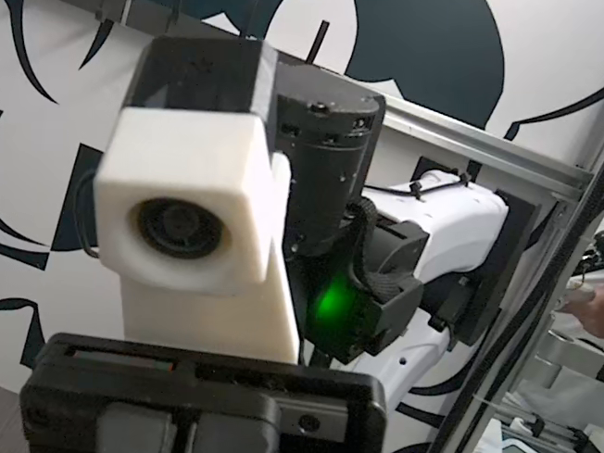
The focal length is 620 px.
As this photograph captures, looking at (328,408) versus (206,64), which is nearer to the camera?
(206,64)

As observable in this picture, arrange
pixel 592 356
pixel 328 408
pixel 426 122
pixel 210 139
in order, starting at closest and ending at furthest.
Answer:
pixel 210 139 < pixel 328 408 < pixel 426 122 < pixel 592 356

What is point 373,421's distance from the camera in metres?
0.172

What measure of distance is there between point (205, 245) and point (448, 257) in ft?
1.030

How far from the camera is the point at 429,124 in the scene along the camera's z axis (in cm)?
71.9

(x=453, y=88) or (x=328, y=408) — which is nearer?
(x=328, y=408)

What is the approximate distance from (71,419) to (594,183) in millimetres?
686

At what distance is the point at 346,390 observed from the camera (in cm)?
17.6

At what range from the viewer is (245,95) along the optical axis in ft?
0.423

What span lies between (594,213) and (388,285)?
1.676 ft

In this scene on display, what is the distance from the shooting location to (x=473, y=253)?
1.530 feet

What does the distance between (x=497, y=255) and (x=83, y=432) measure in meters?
0.395

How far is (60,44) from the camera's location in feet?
2.249

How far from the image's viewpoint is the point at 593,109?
74.9 centimetres

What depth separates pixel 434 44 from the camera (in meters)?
0.721

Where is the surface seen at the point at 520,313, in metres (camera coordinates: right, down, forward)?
(0.234, 0.094, 0.757)

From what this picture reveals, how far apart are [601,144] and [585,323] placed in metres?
0.205

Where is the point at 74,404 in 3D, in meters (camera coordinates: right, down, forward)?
(-0.061, 0.045, 0.157)

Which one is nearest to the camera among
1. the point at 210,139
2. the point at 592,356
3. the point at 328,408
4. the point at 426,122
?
the point at 210,139

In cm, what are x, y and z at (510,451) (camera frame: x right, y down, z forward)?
(29.0, 30.8, 96.4)

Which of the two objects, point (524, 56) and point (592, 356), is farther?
point (592, 356)

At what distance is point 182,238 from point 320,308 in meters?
0.158

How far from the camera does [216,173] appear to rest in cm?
12.2
